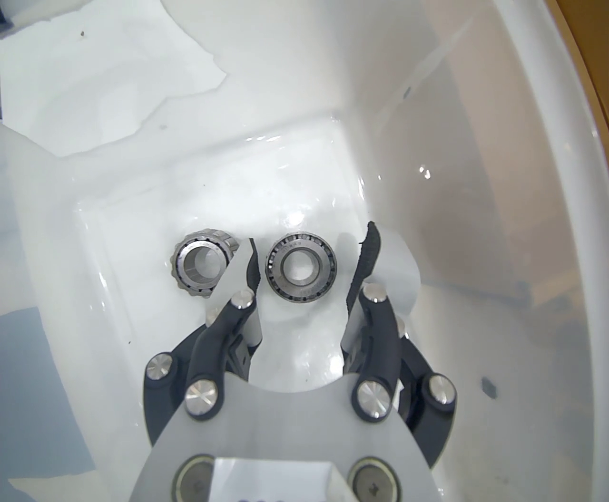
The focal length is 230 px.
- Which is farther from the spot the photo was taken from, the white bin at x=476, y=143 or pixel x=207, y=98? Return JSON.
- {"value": "pixel x=207, y=98"}
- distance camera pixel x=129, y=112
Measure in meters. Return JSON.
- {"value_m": 0.131}
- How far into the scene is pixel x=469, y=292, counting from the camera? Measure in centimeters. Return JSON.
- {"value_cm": 8.5}
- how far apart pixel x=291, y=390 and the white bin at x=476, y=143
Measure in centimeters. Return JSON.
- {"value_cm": 15.2}
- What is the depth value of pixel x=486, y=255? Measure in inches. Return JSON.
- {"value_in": 2.8}
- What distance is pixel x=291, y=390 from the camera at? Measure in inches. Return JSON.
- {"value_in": 5.4}
